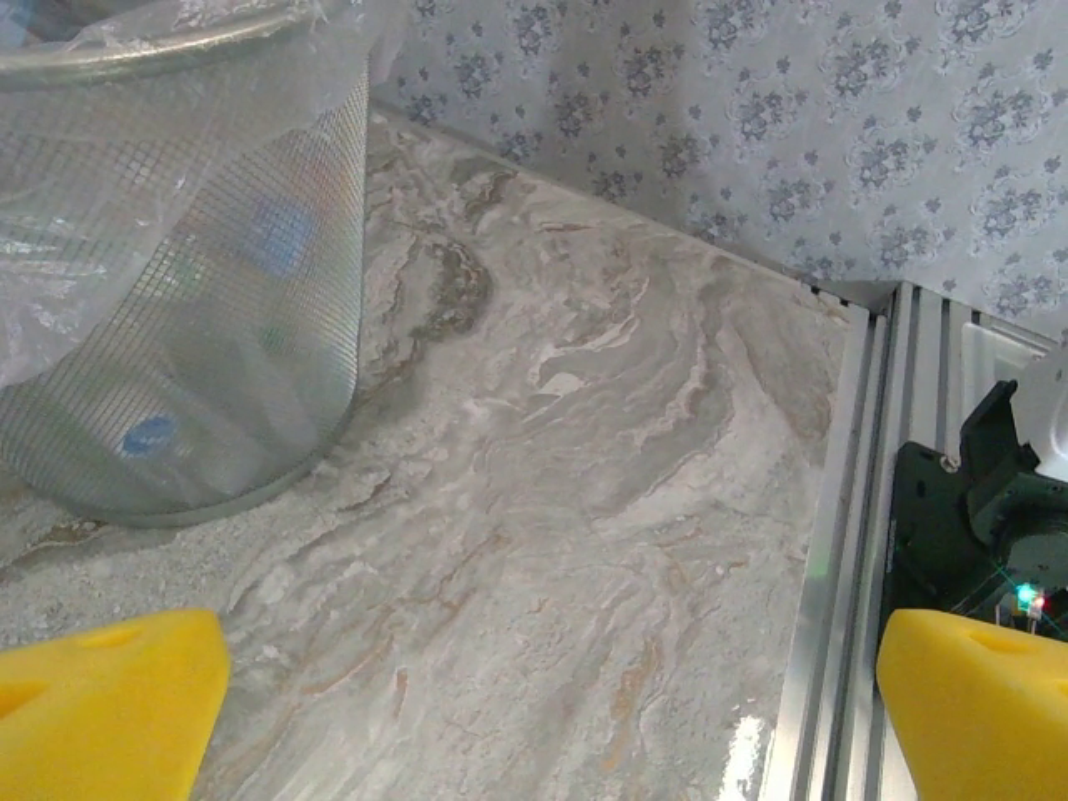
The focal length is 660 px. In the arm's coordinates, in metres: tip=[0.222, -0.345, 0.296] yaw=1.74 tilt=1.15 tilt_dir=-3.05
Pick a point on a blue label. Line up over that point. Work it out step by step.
Blue label: at (154, 433)
Going straight down, the gripper lands: below the picture
Error right in the picture ≈ -0.167 m
Error up in the picture ≈ 0.157 m
Picture right, in the arm's axes = (cos(yaw), sin(yaw)) = (cos(1.74), sin(1.74)) = (-0.168, 0.986)
Picture up, in the arm's axes = (-sin(yaw), cos(yaw)) = (-0.986, -0.168)
Move = error right · picture right + error up · picture up = -0.167 · (-0.168, 0.986) + 0.157 · (-0.986, -0.168) = (-0.127, -0.191) m
New position = tip + move = (0.222, -0.345) + (-0.127, -0.191) = (0.095, -0.536) m
Length of the move = √((-0.127)² + (-0.191)²) = 0.229 m
Lined up already (within 0.02 m)? 0.229 ≥ 0.02, so no
